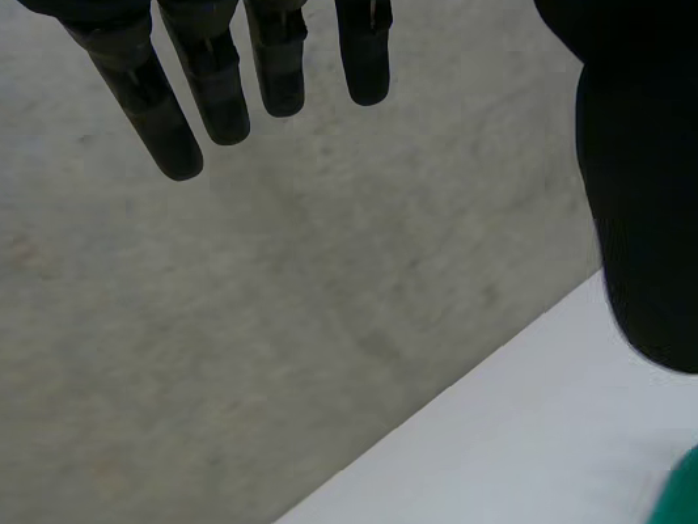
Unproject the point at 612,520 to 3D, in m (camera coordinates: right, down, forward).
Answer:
(0.165, 0.162, 0.304)

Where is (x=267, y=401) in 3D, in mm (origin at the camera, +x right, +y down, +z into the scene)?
(-97, 168, 618)

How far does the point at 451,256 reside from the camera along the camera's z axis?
0.711m

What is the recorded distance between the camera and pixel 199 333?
0.607 meters

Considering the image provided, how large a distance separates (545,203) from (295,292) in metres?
0.405

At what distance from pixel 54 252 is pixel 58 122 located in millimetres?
145

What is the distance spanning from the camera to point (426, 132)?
723 millimetres

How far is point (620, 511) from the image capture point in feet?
1.008

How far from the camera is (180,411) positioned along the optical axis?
0.590 meters

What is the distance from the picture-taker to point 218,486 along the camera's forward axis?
0.590 metres

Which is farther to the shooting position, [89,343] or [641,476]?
[89,343]

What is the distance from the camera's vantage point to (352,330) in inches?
25.94

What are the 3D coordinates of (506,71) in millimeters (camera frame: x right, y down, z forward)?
(238, -288, 775)

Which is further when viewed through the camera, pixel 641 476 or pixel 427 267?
pixel 427 267

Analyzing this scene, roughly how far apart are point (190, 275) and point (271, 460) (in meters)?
0.240

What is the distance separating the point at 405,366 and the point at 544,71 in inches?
19.98

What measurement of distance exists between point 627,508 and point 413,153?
516 mm

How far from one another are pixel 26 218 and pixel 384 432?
481mm

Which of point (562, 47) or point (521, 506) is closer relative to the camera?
point (521, 506)

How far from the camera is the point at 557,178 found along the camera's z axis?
779 millimetres

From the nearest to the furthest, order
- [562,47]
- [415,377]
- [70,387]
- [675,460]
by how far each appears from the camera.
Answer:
[675,460] < [70,387] < [415,377] < [562,47]

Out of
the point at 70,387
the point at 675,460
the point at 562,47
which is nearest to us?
the point at 675,460

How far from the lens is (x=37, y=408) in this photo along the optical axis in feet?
1.812
